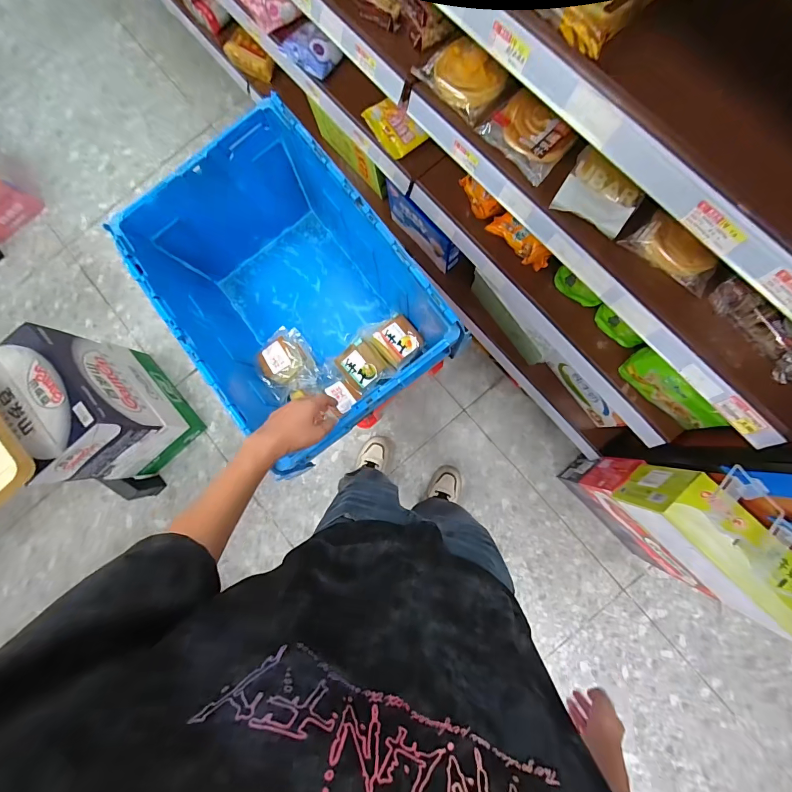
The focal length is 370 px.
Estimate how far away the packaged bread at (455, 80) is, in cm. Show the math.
Edges: (436, 51), (494, 104)
Actual size ≈ 14.4 cm
Size in pixels = √((494 − 436)² + (104 − 51)²) = 79 px
Distance from the camera = focal length × actual size ÷ size in pixels = 370 × 14.4 ÷ 79 = 67.4 cm
